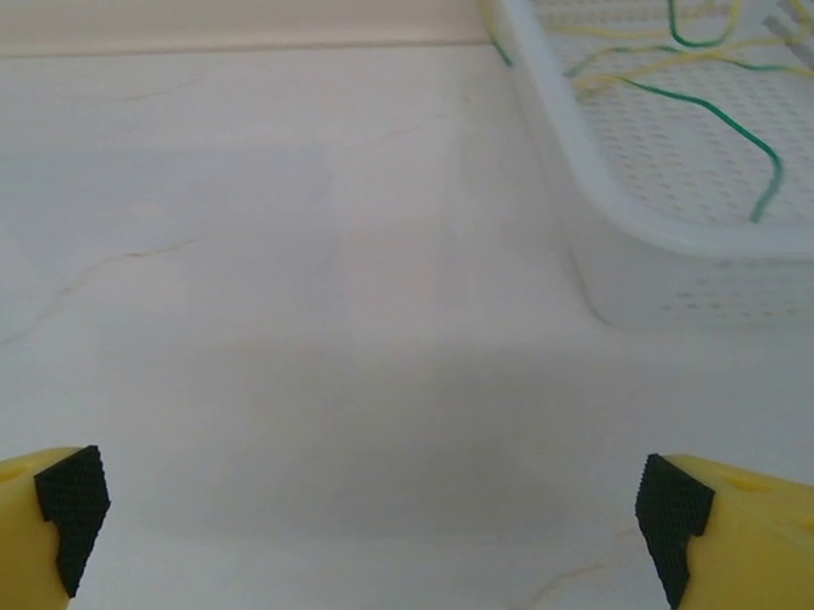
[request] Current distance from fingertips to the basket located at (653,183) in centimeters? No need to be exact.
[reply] 30 cm.
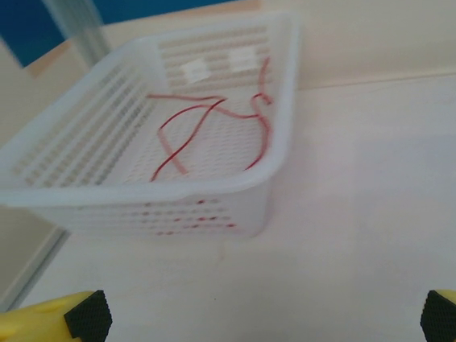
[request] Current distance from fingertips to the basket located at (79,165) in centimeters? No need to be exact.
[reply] 33 cm.
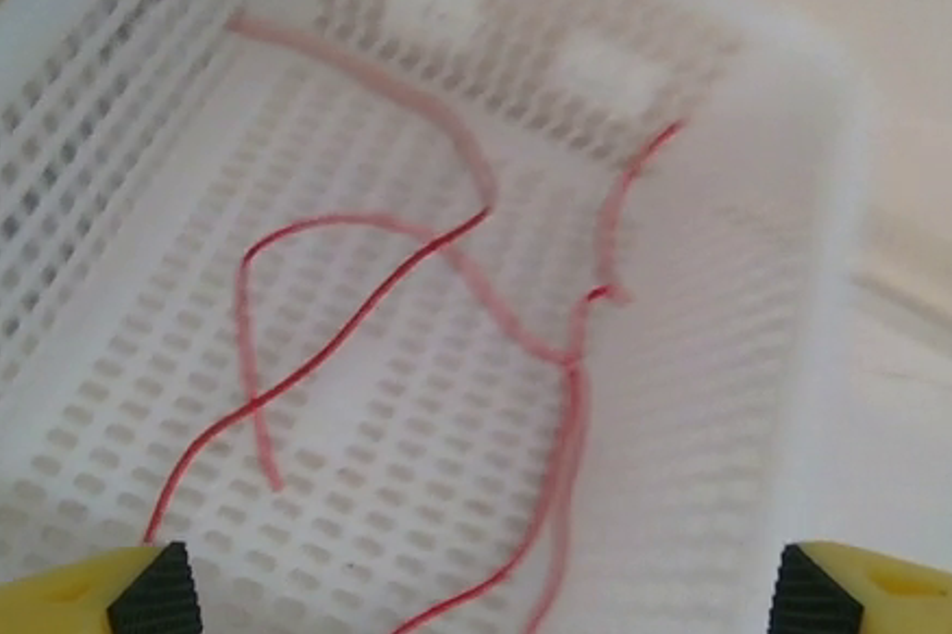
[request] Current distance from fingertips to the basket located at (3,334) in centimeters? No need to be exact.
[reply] 24 cm.
